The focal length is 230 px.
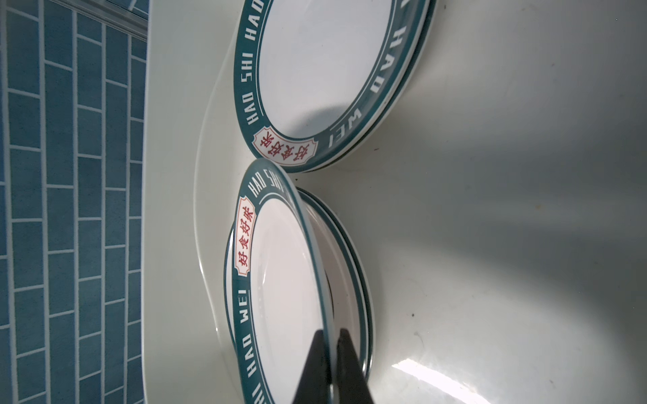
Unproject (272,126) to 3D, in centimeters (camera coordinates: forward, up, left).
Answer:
(19.3, 6.7, 4.7)

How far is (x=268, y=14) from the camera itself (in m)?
0.195

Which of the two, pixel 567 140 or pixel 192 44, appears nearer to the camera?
pixel 567 140

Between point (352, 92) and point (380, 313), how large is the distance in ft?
0.433

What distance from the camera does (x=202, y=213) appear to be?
0.243 m

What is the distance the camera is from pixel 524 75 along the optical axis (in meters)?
0.097

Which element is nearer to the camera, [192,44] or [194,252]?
[192,44]

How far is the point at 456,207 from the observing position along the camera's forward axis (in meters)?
0.116

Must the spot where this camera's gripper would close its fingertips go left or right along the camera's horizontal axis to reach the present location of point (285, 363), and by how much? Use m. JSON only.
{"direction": "left", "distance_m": 0.028}

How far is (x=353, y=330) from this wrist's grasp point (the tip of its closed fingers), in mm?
50

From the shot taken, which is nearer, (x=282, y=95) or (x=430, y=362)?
(x=430, y=362)

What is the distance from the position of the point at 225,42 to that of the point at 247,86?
4.9cm

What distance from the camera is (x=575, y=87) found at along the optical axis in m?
0.088

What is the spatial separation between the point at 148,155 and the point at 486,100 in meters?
0.261

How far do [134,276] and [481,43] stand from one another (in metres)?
0.762

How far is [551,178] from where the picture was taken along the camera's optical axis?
0.304 ft

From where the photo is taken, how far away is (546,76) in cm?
9.3

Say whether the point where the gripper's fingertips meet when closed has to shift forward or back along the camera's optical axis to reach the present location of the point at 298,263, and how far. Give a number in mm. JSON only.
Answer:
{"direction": "forward", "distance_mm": 42}

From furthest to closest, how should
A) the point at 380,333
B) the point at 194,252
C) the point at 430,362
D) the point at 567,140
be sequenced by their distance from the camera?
1. the point at 194,252
2. the point at 380,333
3. the point at 430,362
4. the point at 567,140

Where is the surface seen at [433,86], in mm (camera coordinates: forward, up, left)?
(124, 64, -57)

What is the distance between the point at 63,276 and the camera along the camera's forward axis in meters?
0.477

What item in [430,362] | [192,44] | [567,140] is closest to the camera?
[567,140]

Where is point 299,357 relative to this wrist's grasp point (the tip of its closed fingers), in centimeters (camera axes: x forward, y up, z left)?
(4.7, -3.5, 1.7)

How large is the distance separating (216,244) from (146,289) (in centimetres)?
7.3

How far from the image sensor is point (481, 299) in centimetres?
10.9

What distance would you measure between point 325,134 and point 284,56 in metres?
0.084

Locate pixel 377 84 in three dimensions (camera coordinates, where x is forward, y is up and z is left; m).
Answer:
(0.121, 0.063, -0.026)
